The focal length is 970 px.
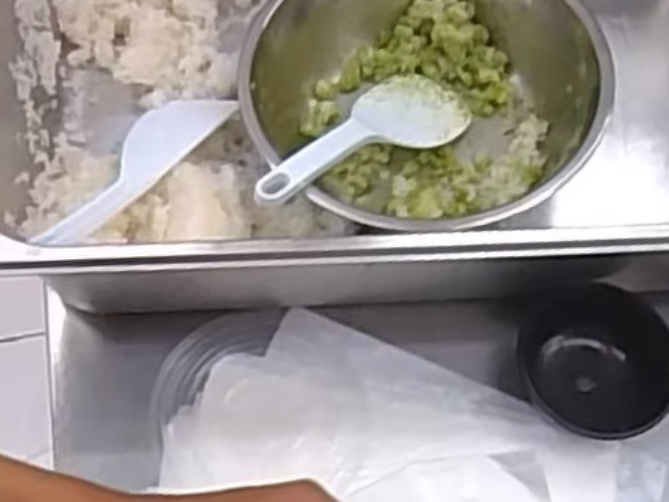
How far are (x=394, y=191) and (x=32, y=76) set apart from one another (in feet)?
0.800

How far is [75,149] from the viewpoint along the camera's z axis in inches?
26.20

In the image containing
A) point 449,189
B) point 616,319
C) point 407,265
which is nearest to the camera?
point 407,265

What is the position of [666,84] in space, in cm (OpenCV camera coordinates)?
(24.6, -12.4, 70.6)

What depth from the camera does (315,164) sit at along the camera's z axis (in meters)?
0.574

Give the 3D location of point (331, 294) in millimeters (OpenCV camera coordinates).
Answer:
(-2, 26, 602)

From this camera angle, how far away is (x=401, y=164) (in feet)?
2.163

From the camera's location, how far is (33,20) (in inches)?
24.52

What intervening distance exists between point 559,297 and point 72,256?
0.294m

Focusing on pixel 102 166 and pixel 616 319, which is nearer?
pixel 616 319

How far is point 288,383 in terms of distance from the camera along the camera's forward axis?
1.997 ft

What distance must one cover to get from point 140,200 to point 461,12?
262 mm

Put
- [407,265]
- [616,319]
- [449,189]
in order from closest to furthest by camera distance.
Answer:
[407,265], [616,319], [449,189]

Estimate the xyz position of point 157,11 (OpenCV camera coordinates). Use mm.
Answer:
(-129, -175, 695)

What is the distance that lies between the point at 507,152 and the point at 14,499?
404 mm

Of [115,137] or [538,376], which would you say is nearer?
[538,376]

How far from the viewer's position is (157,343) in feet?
2.016

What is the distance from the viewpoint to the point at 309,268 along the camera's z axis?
50.2 centimetres

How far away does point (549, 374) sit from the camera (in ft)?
1.978

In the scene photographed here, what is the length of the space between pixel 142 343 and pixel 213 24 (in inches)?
9.45

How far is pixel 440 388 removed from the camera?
0.610 meters

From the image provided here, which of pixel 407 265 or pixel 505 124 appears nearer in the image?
pixel 407 265

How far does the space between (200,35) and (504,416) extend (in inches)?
13.42
